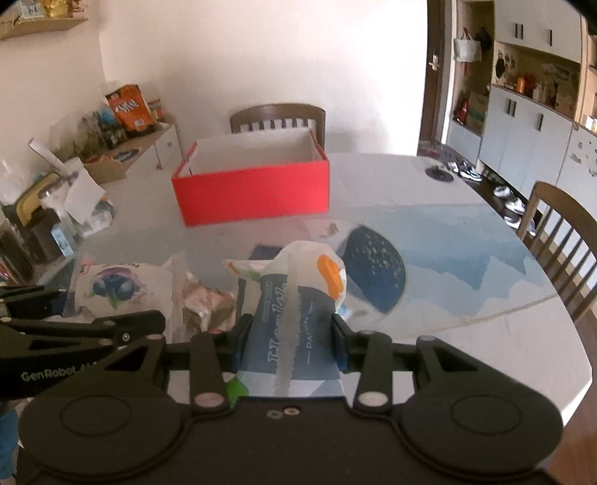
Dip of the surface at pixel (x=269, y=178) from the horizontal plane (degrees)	87
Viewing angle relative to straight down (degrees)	50
